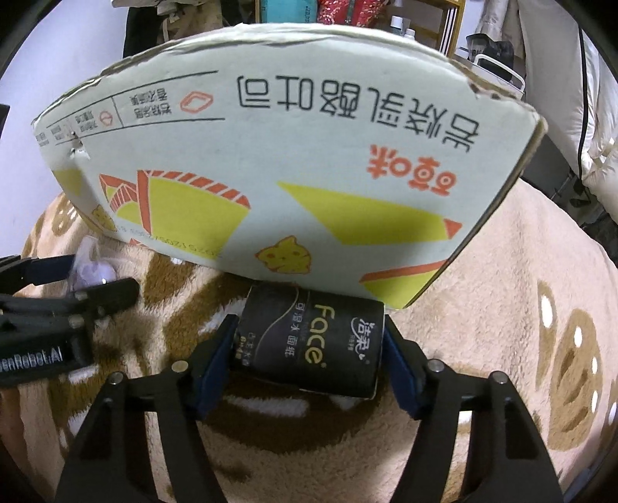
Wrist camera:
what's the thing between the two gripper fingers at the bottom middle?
it's a small black tissue pack with the word face on it.

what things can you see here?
a white and yellow printed box, a black tissue pack, a tan and brown patterned blanket, black gripper parts, and some clutter in the background.

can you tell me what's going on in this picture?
a black gripper is around a small black pack on a fuzzy tan and brown blanket, with a big white and yellow box with upside-down chinese writing right behind it.

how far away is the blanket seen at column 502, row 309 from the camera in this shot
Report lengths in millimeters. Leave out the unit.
125

